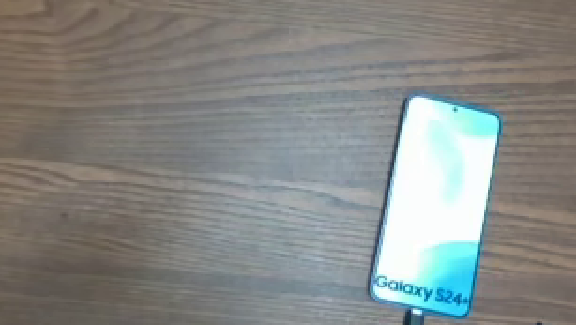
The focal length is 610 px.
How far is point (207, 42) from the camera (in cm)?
46.9
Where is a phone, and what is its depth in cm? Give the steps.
Position in the image: (443, 166)
Edge pixels: (418, 308), (457, 103)
Apparent span = √((457 - 418)² + (308 - 103)²) = 209 px
Real span ≈ 15.6 cm
Depth = focal length × real span / apparent span = 610 × 15.6 / 209 = 45.5 cm
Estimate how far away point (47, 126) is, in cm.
45.2
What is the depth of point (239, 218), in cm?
45.1
